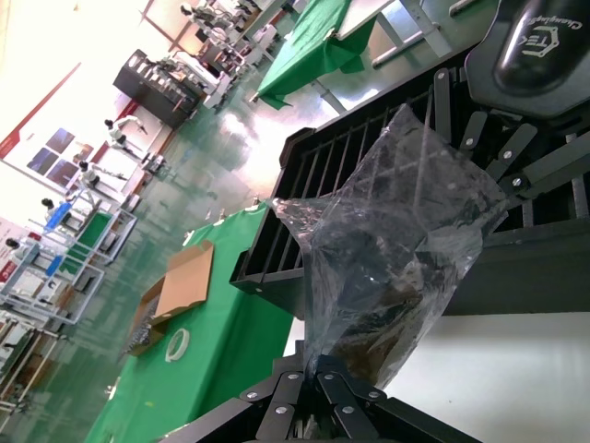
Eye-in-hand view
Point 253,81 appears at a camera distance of 575 cm.
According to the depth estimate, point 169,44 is 776 cm from the camera.
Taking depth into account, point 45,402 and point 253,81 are 536 cm apart.
